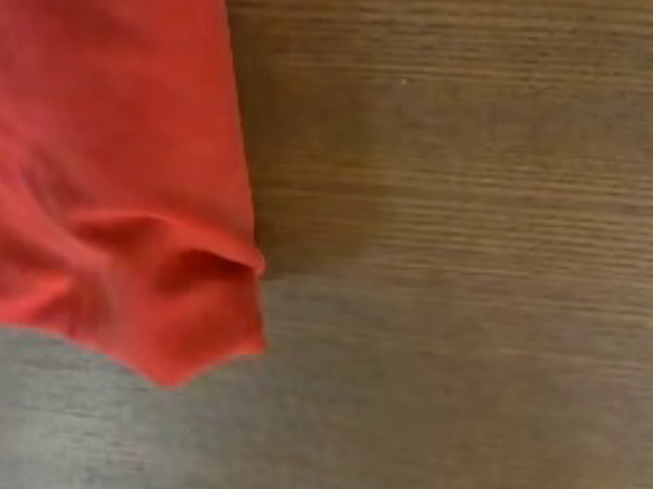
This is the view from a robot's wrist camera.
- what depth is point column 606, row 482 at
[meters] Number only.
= 0.248
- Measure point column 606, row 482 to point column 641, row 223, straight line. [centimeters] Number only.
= 8.6
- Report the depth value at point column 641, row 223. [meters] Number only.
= 0.214
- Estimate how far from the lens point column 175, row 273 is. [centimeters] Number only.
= 25.4
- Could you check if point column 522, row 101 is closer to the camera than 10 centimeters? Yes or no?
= No.
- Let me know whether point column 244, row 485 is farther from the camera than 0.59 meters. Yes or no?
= No.
